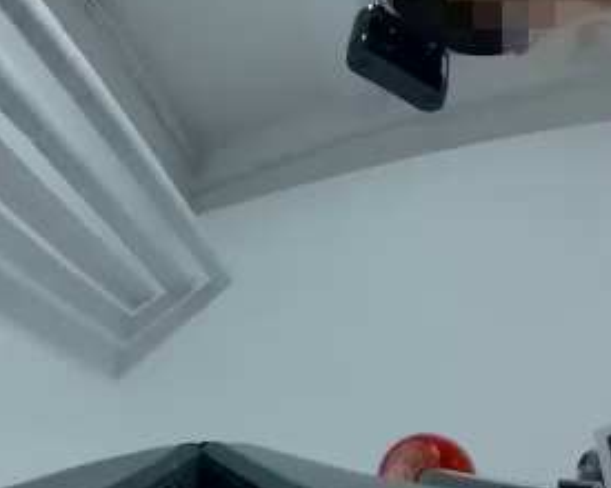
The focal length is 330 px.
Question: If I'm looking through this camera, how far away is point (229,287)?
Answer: Point (229,287) sits about 133.4cm away.

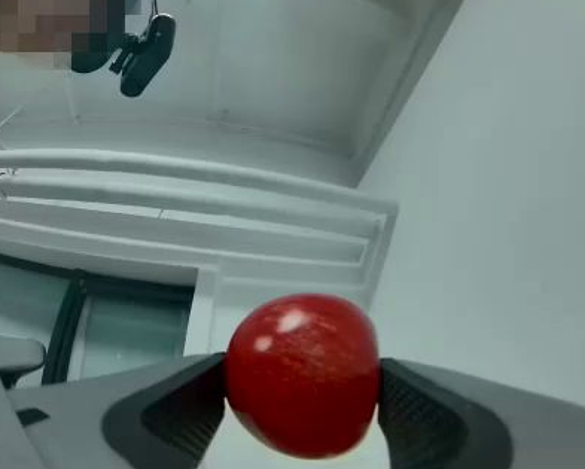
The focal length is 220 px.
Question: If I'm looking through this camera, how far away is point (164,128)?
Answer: Point (164,128) sits about 177.3cm away.

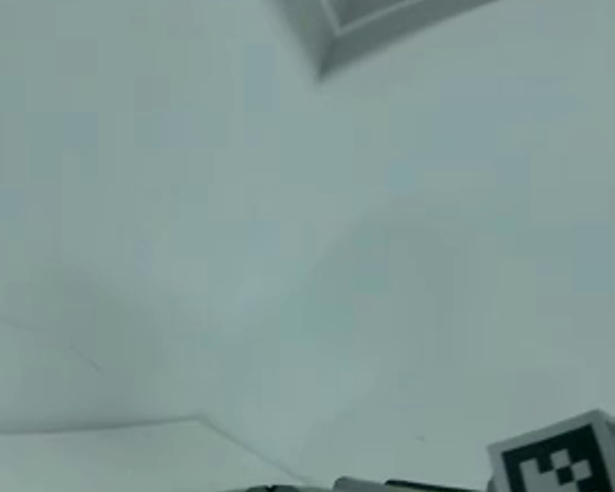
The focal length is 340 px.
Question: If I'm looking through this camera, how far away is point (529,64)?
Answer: Point (529,64) sits about 63.5cm away.

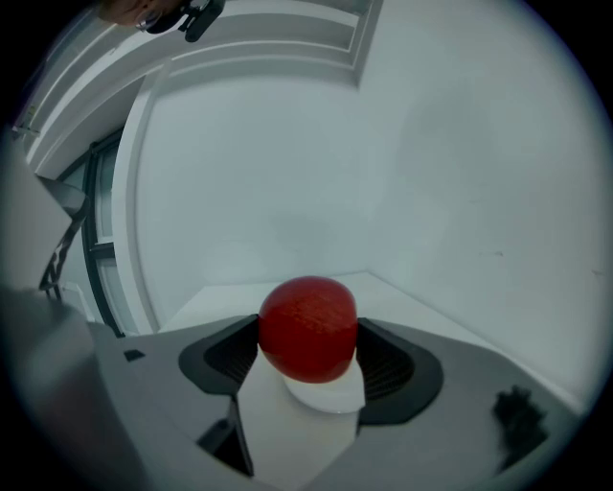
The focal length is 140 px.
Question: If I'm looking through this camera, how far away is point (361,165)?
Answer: Point (361,165) sits about 50.0cm away.

